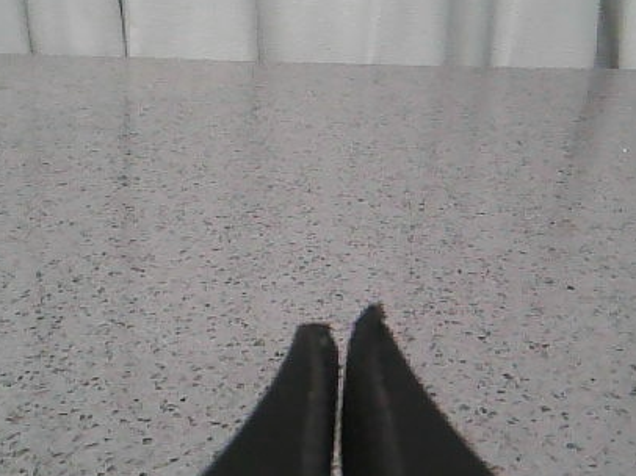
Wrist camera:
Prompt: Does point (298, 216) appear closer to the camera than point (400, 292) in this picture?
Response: no

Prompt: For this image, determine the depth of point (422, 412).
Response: around 9 centimeters

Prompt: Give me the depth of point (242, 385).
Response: around 26 centimeters

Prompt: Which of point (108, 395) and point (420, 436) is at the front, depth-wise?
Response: point (420, 436)

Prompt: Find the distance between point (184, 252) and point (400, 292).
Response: around 10 centimeters

